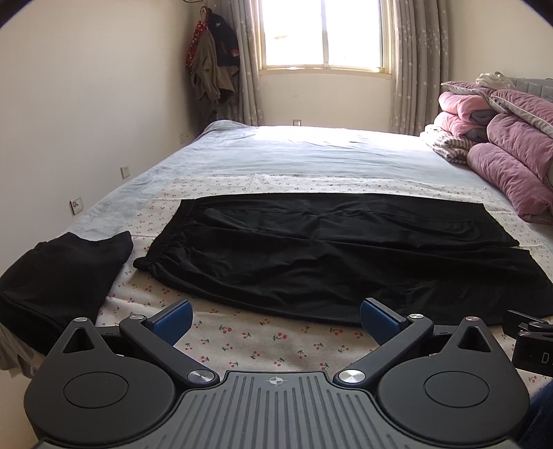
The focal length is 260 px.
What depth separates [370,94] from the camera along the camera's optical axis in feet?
7.10

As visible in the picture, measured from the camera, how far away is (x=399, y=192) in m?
0.71

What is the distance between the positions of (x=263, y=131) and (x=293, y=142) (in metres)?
0.39

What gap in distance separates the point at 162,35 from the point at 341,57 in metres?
1.74

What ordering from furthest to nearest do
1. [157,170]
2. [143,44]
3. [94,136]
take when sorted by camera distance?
[143,44] → [94,136] → [157,170]

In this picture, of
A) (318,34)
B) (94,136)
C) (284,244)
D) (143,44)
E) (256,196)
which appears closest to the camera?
(284,244)

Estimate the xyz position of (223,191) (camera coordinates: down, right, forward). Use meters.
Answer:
(-0.139, -0.155, 0.727)

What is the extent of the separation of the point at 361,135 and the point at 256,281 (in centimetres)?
129.8

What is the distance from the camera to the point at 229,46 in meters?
1.90

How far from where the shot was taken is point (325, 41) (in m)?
2.02

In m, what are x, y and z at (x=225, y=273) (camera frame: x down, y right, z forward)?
(0.058, -0.088, 0.435)

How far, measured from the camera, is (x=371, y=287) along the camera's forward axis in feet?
1.28

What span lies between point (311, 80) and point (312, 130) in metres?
1.15

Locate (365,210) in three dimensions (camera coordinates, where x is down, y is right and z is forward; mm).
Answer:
(-71, 214, 603)

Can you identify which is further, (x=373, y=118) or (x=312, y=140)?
(x=373, y=118)

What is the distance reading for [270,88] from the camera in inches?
89.40

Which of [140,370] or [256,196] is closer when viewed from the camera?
[140,370]

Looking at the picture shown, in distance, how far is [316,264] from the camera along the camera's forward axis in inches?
17.28

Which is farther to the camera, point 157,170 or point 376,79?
point 376,79

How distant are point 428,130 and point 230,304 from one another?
1.64m

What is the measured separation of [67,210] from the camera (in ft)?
3.52

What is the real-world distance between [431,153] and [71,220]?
6.541 ft

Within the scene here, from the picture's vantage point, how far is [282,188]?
28.86 inches
